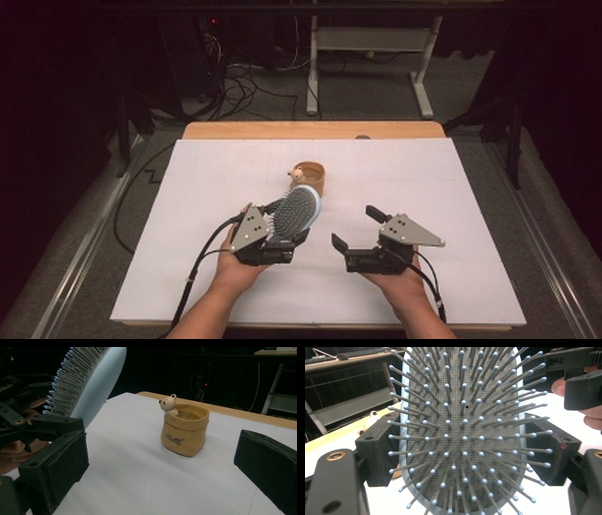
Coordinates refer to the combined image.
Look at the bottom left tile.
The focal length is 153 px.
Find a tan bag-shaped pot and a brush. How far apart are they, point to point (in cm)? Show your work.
Tan bag-shaped pot: at (183, 431), depth ≈ 25.2 cm
Brush: at (91, 379), depth ≈ 12.1 cm
Difference in the image plane ≈ 11.3 cm
Depth difference = 25.2 - 12.1 = 13.1 cm
Total distance = sqrt(difference in the image plane^2 + depth difference^2) = sqrt(11.3^2 + 13.1^2) = 17.3 cm
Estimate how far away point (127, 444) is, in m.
0.327
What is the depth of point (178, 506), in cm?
19.9
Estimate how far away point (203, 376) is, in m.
1.896
